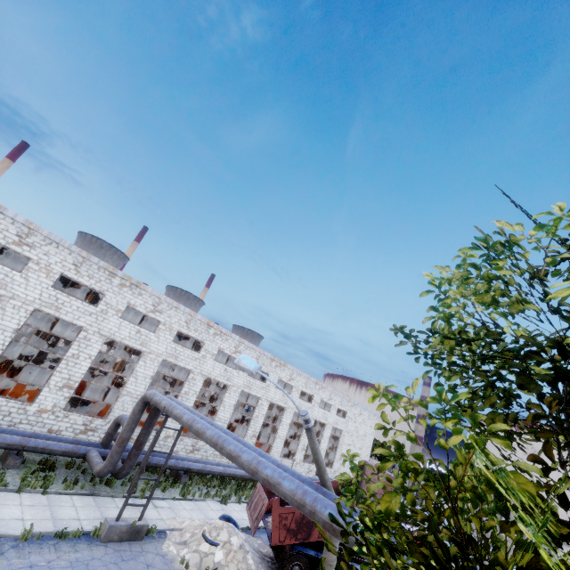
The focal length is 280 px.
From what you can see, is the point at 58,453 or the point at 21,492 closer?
the point at 21,492

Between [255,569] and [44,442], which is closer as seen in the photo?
[255,569]

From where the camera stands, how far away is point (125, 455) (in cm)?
1698

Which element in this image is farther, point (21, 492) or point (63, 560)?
point (21, 492)

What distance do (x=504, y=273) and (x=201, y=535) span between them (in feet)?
54.4

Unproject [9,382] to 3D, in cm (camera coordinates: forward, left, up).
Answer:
(1878, 1816, -643)

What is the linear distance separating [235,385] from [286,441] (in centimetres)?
2148

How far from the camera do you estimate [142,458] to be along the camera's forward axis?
695 inches

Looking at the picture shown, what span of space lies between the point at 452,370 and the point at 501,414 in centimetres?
66

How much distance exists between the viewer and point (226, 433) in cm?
1154

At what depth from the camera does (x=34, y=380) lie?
20.0 meters

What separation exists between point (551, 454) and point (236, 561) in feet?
51.4

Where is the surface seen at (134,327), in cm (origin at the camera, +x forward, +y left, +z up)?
(2145, 1136, -318)

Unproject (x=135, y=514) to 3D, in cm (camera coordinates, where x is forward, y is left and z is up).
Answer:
(1388, 726, -1117)

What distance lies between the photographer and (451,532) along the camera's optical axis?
2127mm

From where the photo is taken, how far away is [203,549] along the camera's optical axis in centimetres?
1242

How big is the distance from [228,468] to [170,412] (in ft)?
45.7

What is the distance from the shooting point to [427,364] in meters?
4.17

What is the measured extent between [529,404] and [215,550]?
15.6 meters

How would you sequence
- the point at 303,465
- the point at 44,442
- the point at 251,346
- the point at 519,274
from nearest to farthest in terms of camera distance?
the point at 519,274
the point at 44,442
the point at 251,346
the point at 303,465

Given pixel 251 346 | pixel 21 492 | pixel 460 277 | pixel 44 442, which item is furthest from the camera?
pixel 251 346

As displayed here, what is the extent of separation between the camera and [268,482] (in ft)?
27.0

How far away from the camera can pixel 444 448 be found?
2.17m
